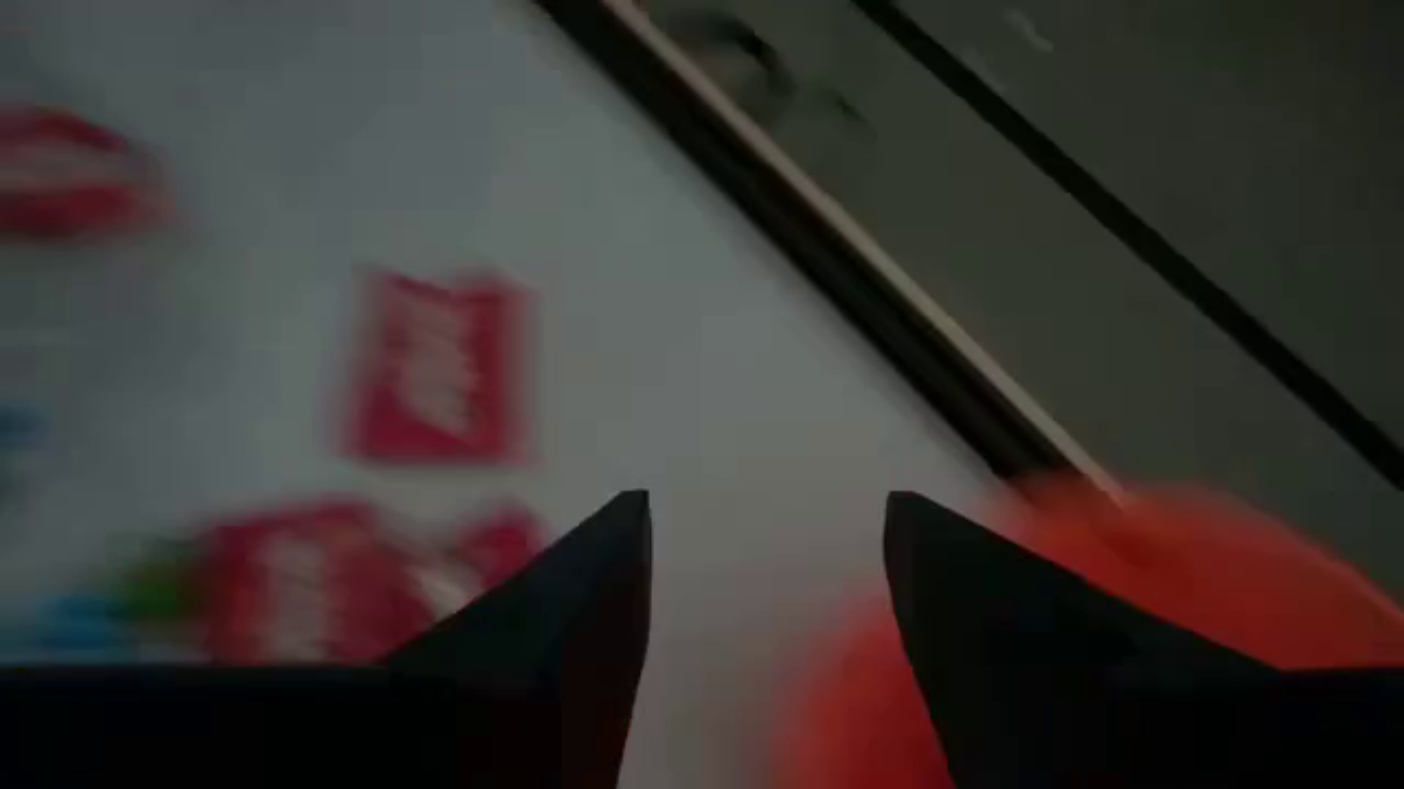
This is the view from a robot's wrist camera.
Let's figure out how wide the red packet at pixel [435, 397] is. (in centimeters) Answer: Just about 6.5 cm.
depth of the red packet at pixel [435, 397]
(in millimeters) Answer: 309 mm.
